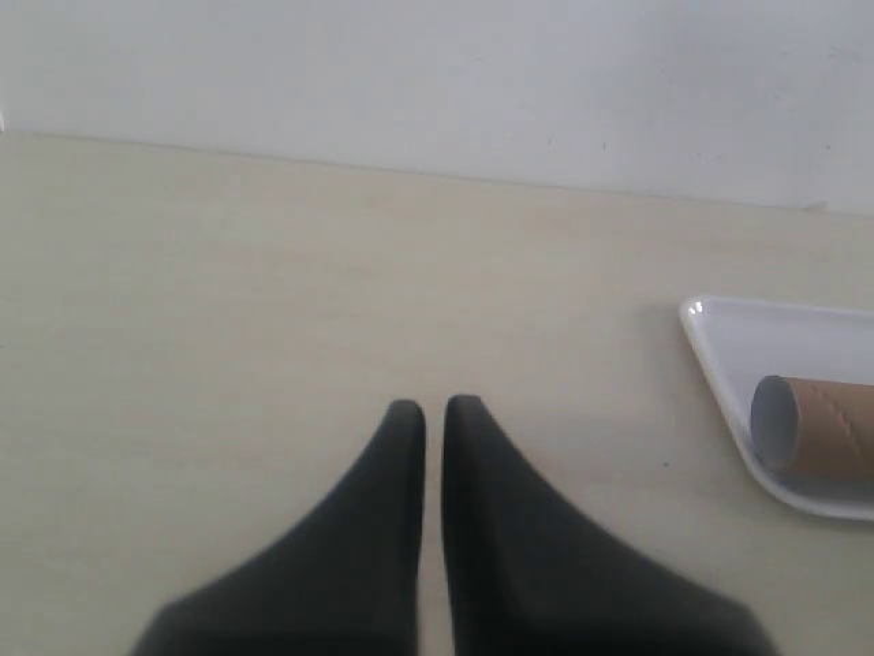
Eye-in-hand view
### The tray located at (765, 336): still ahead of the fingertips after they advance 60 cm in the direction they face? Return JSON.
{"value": false}

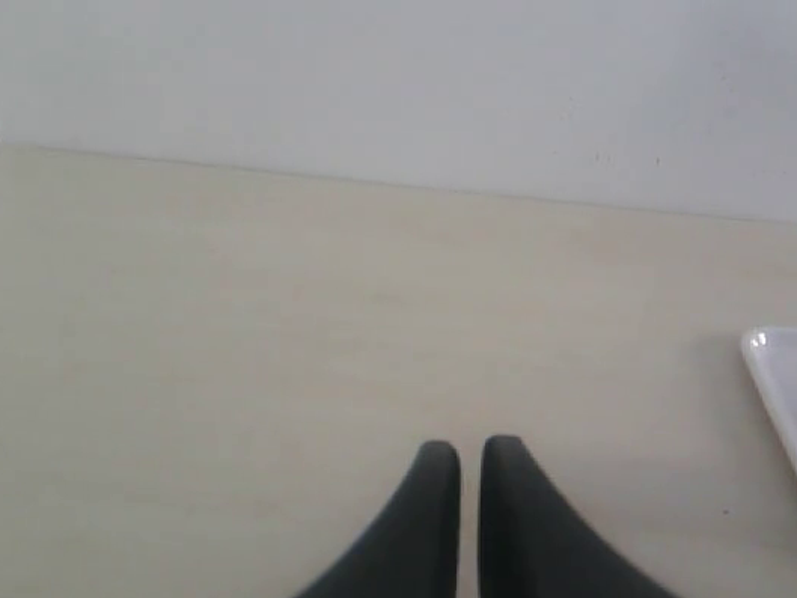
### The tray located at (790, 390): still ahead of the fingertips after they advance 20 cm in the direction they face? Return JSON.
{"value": true}

